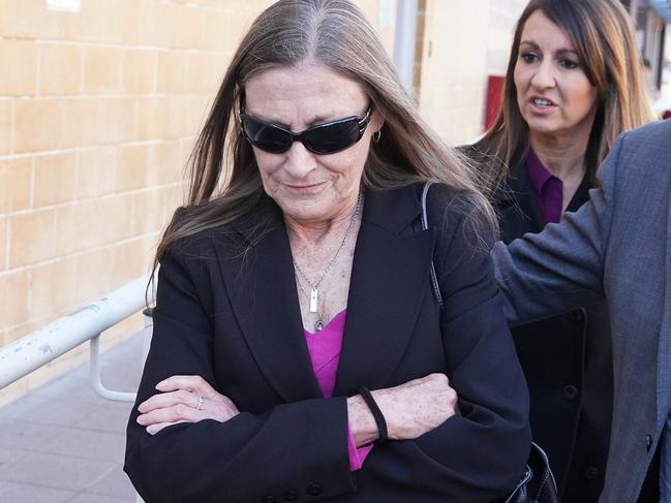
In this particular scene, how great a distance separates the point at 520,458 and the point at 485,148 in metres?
1.63

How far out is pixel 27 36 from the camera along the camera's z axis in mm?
5012

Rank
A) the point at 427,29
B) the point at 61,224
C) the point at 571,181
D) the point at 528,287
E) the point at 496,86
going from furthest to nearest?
the point at 496,86 → the point at 427,29 → the point at 61,224 → the point at 571,181 → the point at 528,287

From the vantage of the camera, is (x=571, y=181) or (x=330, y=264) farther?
(x=571, y=181)

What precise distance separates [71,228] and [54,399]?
2.55 feet

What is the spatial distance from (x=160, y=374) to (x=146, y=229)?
3921mm

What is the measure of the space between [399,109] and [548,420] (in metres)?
1.03

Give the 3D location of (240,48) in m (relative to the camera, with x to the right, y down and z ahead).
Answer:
(-0.20, -0.43, 2.55)

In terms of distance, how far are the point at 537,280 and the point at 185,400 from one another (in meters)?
0.87

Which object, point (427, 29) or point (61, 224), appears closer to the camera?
point (61, 224)

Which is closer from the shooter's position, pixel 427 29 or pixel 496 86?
pixel 427 29

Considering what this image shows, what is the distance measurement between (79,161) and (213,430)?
3.39 m

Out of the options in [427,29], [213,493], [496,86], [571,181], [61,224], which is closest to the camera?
[213,493]

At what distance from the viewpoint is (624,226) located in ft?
8.48

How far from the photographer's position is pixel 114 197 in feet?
19.4

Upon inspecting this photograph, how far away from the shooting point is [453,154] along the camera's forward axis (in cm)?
285

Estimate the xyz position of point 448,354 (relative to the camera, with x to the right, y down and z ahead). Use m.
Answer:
(0.23, 0.21, 2.49)

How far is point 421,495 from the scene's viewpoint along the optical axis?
93.9 inches

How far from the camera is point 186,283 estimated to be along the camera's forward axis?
8.29ft

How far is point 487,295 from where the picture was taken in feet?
8.33

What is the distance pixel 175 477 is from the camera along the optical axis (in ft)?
7.67

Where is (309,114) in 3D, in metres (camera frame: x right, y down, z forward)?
(-0.05, -0.27, 2.40)

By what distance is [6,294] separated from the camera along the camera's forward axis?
508 centimetres
